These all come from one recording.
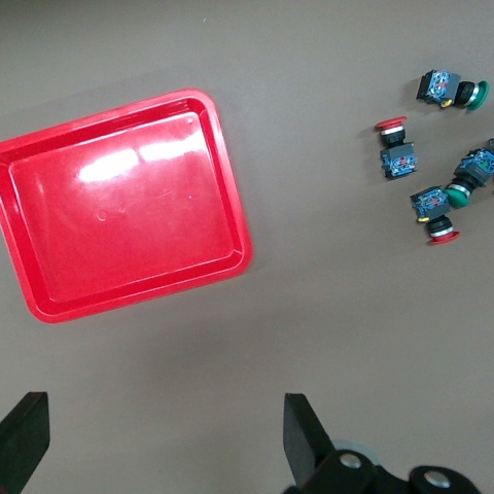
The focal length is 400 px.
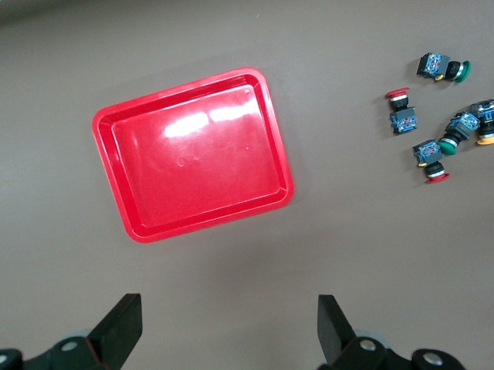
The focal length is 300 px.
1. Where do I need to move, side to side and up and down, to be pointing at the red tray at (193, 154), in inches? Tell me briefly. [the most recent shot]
Adjust 3.9in left and 3.6in up.
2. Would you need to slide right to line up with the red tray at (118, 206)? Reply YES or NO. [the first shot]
NO
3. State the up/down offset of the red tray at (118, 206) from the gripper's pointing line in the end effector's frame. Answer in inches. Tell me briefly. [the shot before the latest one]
Target offset 3.6in up.
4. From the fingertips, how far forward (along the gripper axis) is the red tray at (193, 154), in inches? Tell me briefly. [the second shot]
About 16.6in along the axis.
